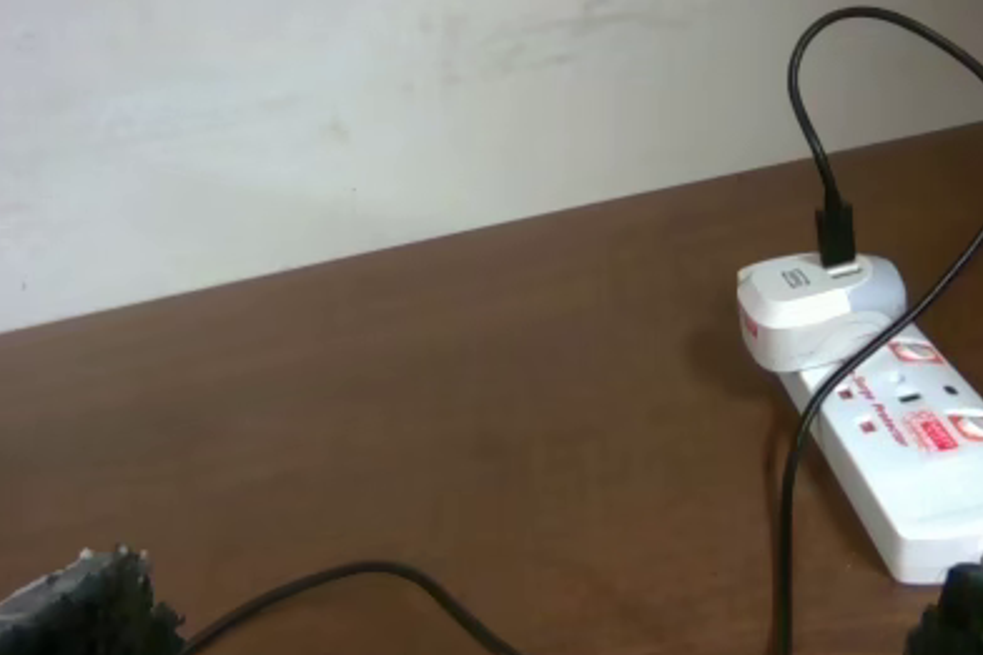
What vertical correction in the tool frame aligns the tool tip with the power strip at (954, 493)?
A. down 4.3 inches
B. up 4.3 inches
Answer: A. down 4.3 inches
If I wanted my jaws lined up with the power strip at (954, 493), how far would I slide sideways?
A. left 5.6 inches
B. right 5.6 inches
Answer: B. right 5.6 inches
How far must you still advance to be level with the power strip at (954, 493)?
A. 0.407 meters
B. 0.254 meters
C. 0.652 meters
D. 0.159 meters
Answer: D. 0.159 meters
